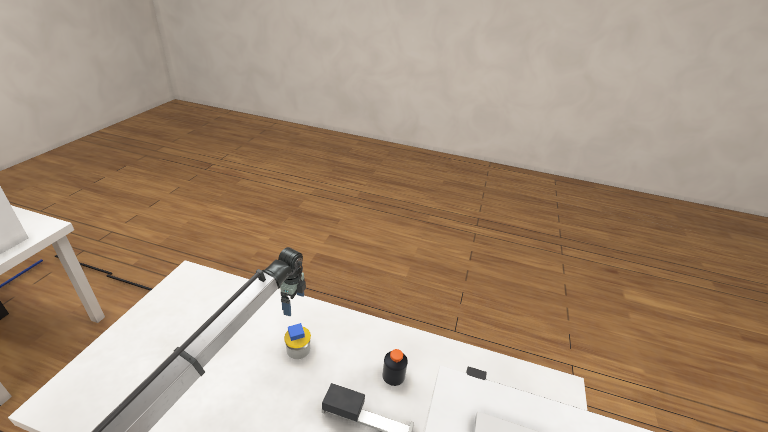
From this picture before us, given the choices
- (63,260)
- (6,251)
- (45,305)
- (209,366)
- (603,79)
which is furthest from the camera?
(603,79)

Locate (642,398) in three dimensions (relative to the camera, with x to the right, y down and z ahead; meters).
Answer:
(1.545, 1.091, 2.385)

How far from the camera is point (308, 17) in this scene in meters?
4.597

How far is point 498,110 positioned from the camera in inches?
177.65

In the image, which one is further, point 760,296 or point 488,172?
point 488,172

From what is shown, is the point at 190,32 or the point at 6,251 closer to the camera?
the point at 6,251

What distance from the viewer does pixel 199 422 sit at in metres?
1.360

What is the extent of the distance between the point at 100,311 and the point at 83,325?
127mm

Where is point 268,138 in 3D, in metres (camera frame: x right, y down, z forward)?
(-1.430, -0.960, 4.941)

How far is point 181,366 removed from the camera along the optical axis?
1070 mm

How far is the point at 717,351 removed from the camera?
2719 mm

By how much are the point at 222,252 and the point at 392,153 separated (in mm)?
2422

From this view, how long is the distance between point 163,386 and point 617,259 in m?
3.565

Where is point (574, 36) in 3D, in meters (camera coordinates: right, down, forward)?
(1.871, -1.763, 3.919)

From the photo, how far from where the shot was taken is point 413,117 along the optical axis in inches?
191.26

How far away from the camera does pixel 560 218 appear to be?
3940mm

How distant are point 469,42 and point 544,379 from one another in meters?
3.636

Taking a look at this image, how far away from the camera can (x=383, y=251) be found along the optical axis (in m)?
3.325

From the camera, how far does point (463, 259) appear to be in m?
3.316

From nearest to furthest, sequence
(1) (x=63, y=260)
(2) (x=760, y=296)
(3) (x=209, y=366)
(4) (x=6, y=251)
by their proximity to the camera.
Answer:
(3) (x=209, y=366), (4) (x=6, y=251), (1) (x=63, y=260), (2) (x=760, y=296)

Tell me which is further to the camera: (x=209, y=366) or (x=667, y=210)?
(x=667, y=210)

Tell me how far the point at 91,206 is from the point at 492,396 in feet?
12.698

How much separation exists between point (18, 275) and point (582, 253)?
435.5cm
